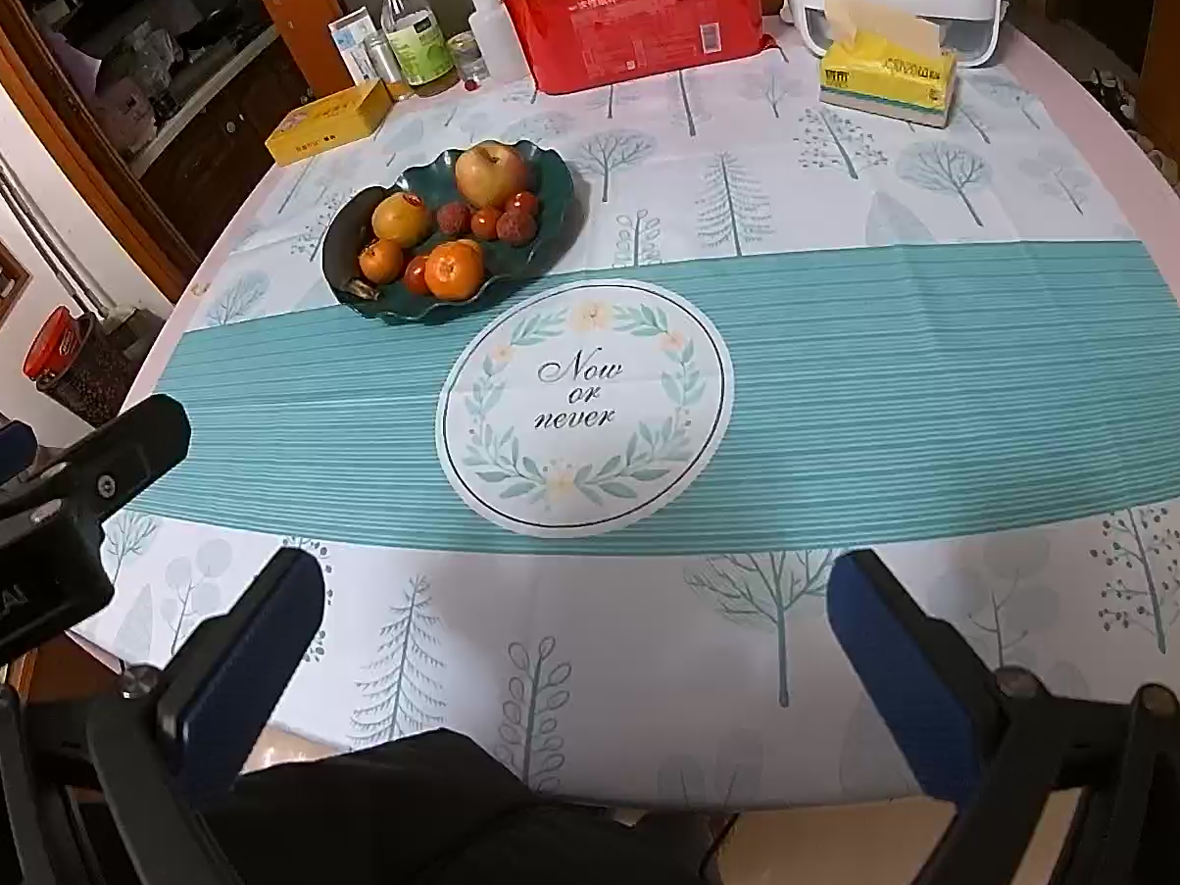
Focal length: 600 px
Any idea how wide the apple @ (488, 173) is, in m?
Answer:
It measures about 0.063 metres.
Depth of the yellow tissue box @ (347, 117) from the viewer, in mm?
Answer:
Estimated at 731 millimetres.
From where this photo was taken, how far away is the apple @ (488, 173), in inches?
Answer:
I'd say 19.6 inches.
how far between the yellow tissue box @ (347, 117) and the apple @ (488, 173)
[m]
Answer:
0.382 metres or so.
